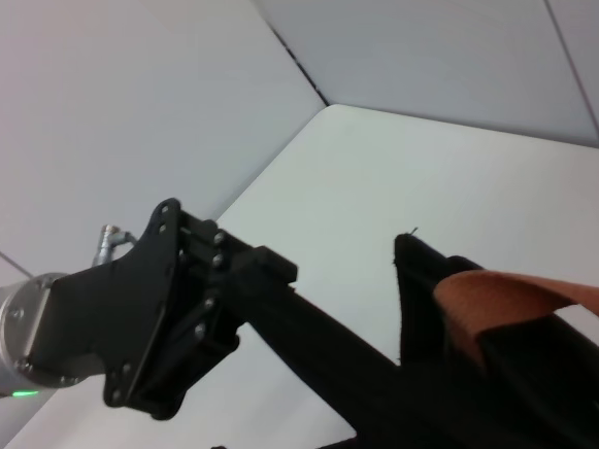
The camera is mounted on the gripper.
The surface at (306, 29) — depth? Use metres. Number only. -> 0.69
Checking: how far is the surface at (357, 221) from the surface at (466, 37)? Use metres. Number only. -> 0.20
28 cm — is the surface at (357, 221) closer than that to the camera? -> no
